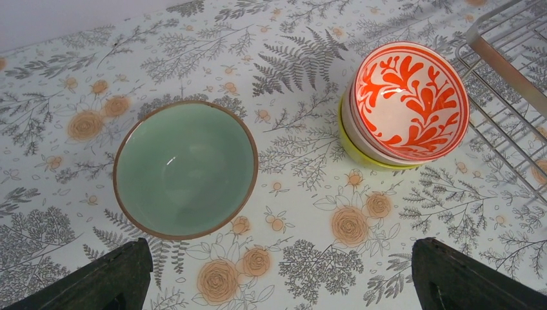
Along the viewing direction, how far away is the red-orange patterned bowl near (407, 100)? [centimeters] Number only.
30.0
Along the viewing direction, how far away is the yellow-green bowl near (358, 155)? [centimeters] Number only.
28.3
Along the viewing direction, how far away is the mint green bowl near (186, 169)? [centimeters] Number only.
27.0
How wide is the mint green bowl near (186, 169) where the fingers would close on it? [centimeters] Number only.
11.7
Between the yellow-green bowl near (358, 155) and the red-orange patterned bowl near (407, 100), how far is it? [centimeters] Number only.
8.5
